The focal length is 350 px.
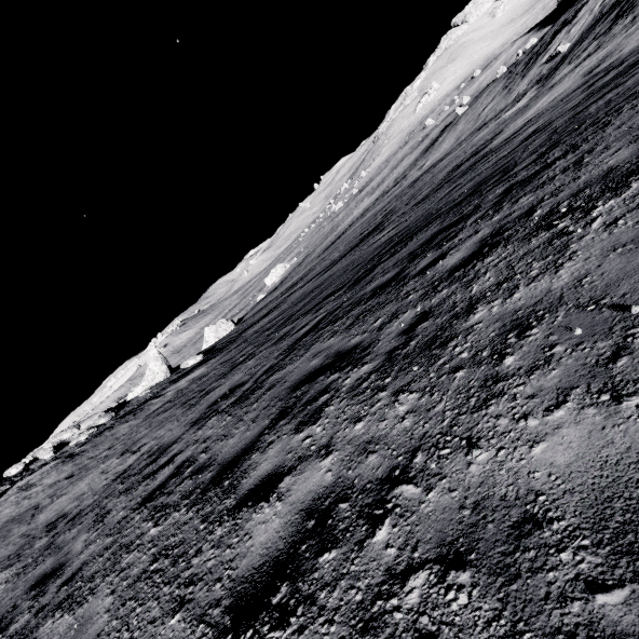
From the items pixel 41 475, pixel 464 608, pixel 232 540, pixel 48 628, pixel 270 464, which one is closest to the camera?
pixel 464 608

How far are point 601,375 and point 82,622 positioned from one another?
4888mm

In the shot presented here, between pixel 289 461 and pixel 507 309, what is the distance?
7.51ft

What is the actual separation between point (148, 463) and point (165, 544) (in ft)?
14.7

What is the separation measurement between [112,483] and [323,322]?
6528mm

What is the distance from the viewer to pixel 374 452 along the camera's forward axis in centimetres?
243

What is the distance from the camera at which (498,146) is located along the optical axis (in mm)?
15349

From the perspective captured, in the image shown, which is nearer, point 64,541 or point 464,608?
point 464,608

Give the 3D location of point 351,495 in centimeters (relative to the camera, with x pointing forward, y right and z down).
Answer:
(222, 20, 114)

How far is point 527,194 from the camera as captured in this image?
521 centimetres

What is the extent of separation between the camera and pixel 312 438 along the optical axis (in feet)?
10.6

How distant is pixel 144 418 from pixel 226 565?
13.9 metres

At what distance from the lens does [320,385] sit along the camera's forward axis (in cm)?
425

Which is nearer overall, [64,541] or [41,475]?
[64,541]

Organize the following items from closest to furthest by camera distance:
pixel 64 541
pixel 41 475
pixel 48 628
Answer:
pixel 48 628 < pixel 64 541 < pixel 41 475

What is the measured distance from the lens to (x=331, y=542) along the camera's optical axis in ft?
6.58

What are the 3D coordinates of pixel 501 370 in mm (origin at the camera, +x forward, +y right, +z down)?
(2245, 1161, 331)

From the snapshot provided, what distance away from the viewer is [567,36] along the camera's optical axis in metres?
28.5

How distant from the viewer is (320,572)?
188 cm

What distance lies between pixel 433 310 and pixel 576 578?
290cm

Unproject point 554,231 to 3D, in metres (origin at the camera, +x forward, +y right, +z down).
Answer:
(3.50, 2.32, -0.87)

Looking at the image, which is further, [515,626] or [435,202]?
[435,202]

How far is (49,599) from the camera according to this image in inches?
179
